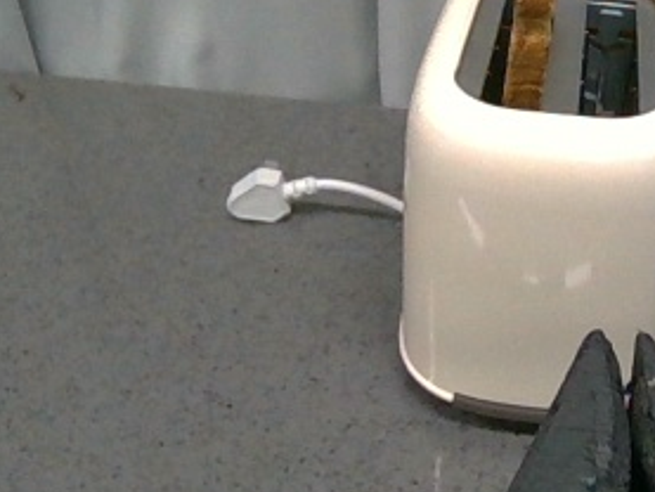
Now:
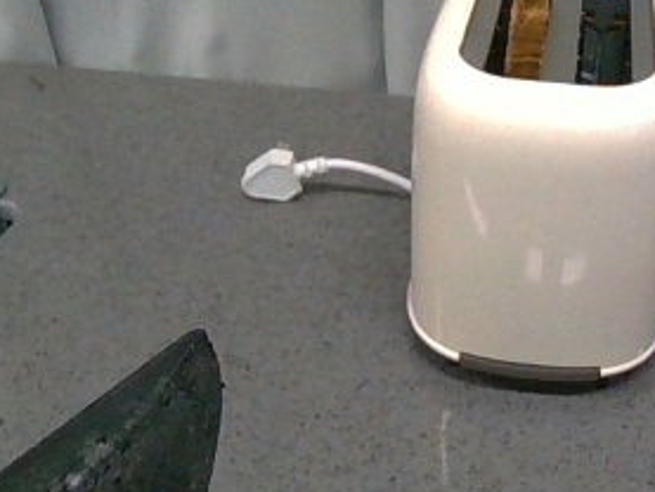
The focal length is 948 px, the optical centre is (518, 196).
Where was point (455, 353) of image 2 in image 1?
[449, 394]
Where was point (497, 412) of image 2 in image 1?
[493, 457]
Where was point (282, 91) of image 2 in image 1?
[272, 102]
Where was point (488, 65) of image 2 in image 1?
[485, 89]
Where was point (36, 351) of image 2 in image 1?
[6, 386]
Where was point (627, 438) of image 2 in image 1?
hidden
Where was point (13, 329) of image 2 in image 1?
out of view
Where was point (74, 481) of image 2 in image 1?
on the gripper
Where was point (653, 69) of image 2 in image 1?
out of view
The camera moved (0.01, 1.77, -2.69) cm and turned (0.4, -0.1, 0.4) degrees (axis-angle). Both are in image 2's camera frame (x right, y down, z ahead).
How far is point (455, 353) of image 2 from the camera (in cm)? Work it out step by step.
In image 1: (449, 394)
Lens distortion: small
Corrected for the turn = (449, 394) rotated by (-0.4, 0.1, -0.4) degrees = (452, 401)
Disparity in y = 401 - 353 = 48 px
Pixels from centre = 401 - 196 = 205 px
Depth = (focal length * move down - pixels from centre * move ahead) / disparity = (948 * 1.77 - 205 * (-2.69)) / 48 = (1677.96 - (-551.45)) / 48 = 2229.41 / 48 = 46.4 cm
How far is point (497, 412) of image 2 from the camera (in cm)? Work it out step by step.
In image 1: (493, 457)
Lens distortion: small
Corrected for the turn = (493, 457) rotated by (-0.4, 0.1, -0.4) degrees = (496, 464)
Disparity in y = 464 - 412 = 52 px
Pixels from centre = 464 - 196 = 268 px
Depth = (focal length * move down - pixels from centre * move ahead) / disparity = (948 * 1.77 - 268 * (-2.69)) / 52 = (1677.96 - (-720.92)) / 52 = 2398.88 / 52 = 46.1 cm
